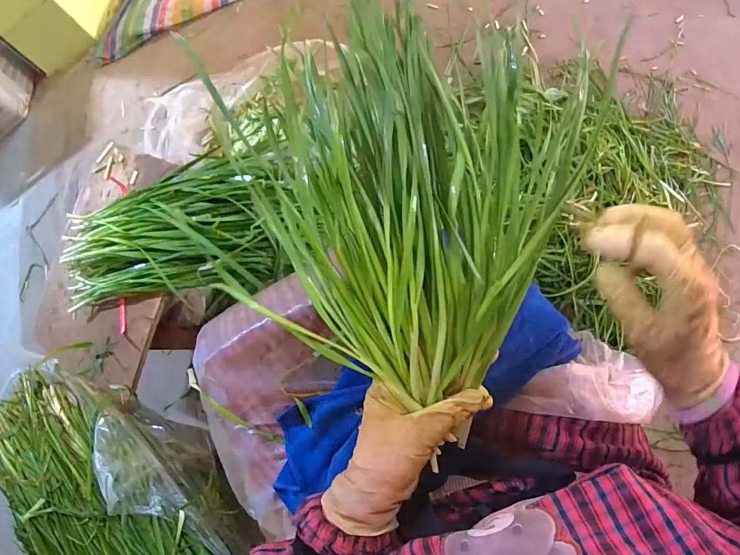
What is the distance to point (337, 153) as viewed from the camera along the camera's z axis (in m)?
0.304

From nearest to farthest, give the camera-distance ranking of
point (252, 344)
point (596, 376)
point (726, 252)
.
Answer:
point (596, 376) → point (252, 344) → point (726, 252)

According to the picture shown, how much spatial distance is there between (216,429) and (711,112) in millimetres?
1213

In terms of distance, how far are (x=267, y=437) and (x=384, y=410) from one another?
16.6 centimetres

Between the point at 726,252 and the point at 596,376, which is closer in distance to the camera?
the point at 596,376

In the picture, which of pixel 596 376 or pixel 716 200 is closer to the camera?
pixel 596 376

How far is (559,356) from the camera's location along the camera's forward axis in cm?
33.7

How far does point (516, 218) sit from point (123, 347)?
1.990 ft

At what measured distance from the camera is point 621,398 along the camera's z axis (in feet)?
1.122

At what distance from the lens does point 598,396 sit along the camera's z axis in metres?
0.321

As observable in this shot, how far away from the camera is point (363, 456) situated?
28.4 cm

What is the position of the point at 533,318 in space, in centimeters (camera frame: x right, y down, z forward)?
(14.3, 3.8, 35.2)

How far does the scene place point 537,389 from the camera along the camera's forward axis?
12.91 inches

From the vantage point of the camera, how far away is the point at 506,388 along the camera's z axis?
0.334m

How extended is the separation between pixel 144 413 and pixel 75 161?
83.7cm

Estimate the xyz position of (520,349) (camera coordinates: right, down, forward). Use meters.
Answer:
(0.126, 0.062, 0.338)

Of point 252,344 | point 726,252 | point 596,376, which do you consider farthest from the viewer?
point 726,252

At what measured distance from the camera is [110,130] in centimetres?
102.2

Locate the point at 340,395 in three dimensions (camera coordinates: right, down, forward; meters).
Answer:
(-0.028, 0.110, 0.383)

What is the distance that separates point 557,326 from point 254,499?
35.5cm

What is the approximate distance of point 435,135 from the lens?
0.292 m

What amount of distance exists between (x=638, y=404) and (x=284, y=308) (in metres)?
0.359
